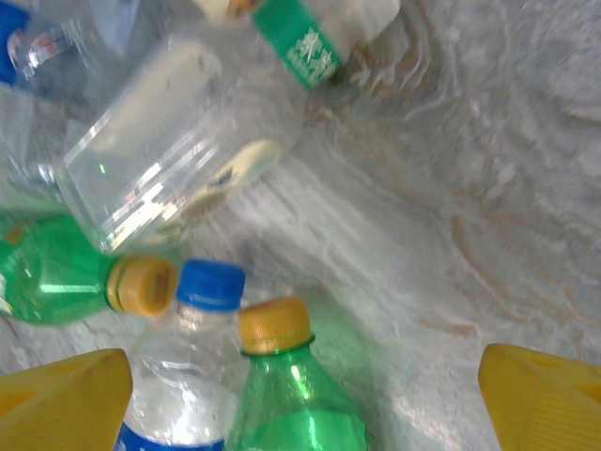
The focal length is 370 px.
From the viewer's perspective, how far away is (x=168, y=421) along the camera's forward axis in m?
0.152

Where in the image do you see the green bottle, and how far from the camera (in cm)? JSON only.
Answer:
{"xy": [286, 423], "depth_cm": 14.3}

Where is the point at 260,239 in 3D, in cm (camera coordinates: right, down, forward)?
(-2.2, 0.7, 19.3)

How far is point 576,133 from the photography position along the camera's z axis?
0.478ft

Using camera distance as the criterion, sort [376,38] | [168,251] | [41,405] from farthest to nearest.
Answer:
[168,251], [376,38], [41,405]

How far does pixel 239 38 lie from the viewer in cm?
13.8

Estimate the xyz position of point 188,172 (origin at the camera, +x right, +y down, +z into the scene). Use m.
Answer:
(-0.045, -0.021, 0.147)

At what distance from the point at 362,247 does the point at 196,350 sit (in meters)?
0.089

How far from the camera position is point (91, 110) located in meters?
0.179

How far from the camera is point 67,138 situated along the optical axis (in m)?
0.173

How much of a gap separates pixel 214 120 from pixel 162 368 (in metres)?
0.106

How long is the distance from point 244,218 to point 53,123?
102mm

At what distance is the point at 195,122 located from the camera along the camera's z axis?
14.1 cm

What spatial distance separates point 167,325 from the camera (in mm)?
169

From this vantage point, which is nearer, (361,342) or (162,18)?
(361,342)

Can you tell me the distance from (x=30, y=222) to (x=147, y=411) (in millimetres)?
115

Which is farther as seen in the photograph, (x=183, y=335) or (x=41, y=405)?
(x=183, y=335)

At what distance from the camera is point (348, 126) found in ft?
0.579
